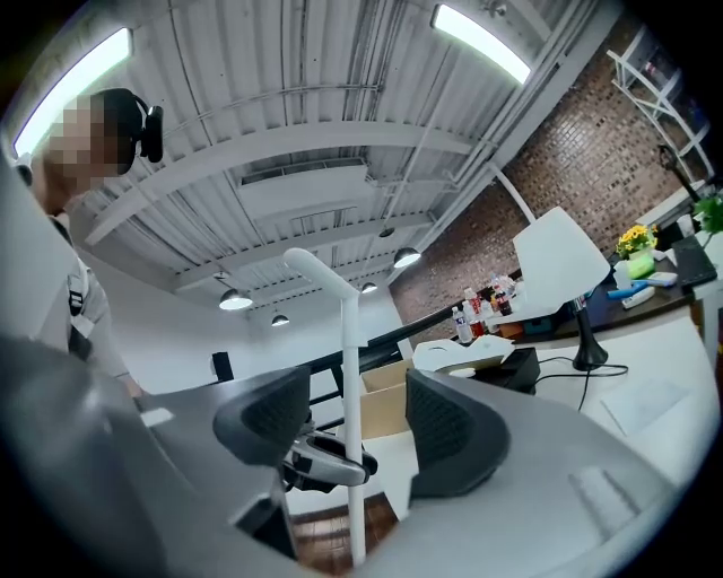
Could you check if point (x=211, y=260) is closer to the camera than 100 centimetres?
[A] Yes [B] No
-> B
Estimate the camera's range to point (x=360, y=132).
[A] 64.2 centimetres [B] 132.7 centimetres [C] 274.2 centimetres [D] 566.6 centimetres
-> B
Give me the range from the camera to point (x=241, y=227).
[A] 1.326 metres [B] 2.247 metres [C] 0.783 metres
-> B
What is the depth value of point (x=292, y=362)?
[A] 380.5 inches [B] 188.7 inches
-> B
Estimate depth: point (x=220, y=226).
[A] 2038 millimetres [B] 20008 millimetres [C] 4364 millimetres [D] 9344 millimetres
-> A
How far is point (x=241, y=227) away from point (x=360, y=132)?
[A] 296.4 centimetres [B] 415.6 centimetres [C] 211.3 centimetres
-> C
